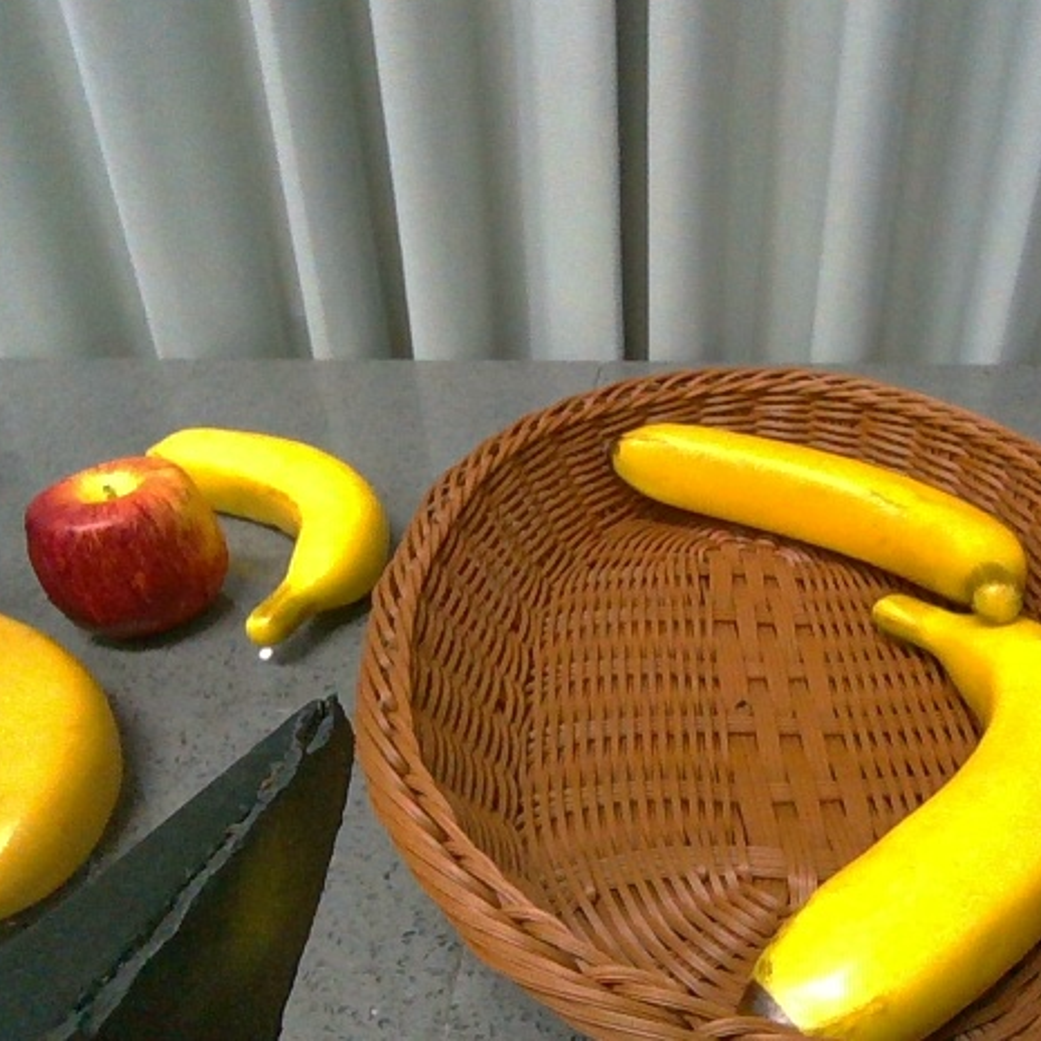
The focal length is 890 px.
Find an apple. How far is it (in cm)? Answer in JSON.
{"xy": [126, 536], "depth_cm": 34.6}
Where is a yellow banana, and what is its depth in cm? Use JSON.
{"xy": [858, 509], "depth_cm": 37.1}
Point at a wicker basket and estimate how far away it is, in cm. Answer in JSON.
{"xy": [639, 715], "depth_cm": 31.5}
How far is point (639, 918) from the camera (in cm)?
24.5
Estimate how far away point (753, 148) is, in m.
0.61
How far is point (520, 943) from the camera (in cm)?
17.8
